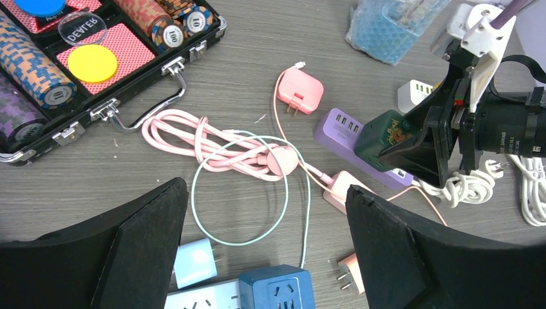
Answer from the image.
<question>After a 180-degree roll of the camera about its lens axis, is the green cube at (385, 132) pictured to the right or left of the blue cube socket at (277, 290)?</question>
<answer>left</answer>
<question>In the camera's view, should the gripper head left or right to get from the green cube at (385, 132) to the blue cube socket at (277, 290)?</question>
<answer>left</answer>
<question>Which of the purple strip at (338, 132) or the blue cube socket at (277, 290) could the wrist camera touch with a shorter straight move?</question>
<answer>the blue cube socket</answer>
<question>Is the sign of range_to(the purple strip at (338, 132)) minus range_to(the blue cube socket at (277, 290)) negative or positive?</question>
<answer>positive</answer>
